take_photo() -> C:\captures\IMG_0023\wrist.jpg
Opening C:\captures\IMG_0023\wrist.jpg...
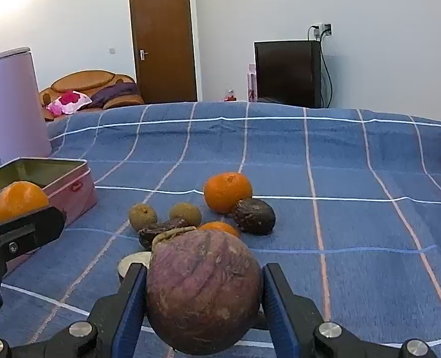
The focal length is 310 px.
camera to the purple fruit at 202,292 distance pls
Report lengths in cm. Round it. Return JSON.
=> {"value_cm": 9}
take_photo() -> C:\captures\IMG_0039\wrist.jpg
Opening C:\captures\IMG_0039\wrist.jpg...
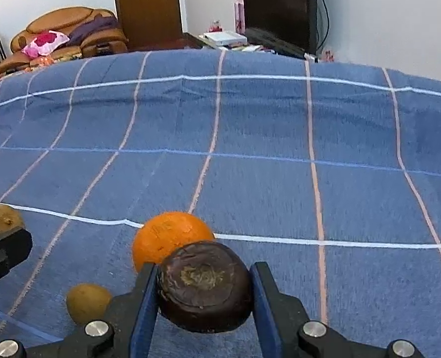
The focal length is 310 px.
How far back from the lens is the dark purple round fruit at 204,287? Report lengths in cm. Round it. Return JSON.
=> {"value_cm": 10}
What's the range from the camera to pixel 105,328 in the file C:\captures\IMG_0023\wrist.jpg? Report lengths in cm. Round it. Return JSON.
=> {"value_cm": 7}
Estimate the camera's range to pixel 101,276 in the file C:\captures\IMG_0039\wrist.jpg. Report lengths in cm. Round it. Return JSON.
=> {"value_cm": 17}
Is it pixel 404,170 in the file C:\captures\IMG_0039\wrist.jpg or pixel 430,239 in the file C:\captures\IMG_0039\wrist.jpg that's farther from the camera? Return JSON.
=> {"value": "pixel 404,170 in the file C:\\captures\\IMG_0039\\wrist.jpg"}
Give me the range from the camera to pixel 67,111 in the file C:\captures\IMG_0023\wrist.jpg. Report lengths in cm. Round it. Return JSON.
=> {"value_cm": 306}
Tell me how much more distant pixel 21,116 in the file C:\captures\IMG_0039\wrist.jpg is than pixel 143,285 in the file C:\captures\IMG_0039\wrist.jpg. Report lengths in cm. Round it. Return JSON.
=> {"value_cm": 25}
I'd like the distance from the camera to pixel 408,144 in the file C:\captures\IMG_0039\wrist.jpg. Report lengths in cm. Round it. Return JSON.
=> {"value_cm": 25}
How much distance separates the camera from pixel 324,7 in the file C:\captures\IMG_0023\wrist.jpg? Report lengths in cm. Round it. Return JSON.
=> {"value_cm": 151}
